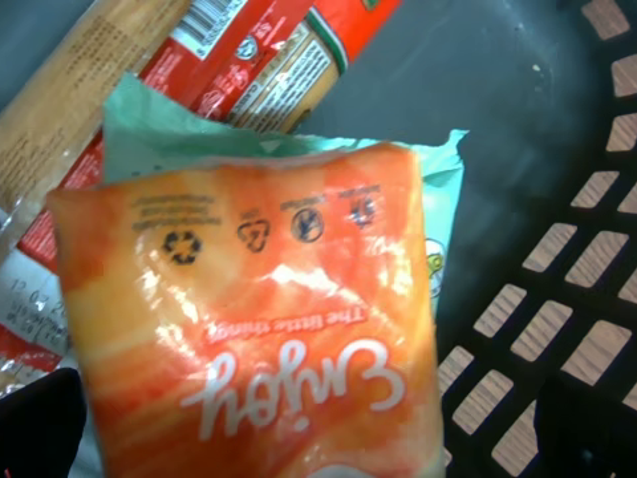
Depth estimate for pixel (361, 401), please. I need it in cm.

6.7 centimeters or so.

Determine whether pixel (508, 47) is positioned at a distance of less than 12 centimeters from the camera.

No

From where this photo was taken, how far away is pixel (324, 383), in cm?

The depth is 6.5 centimeters.

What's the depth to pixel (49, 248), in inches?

Estimated at 5.4 inches.

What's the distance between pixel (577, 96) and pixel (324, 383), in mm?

Roughly 212 millimeters in a straight line.

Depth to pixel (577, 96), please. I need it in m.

Close to 0.211 meters.

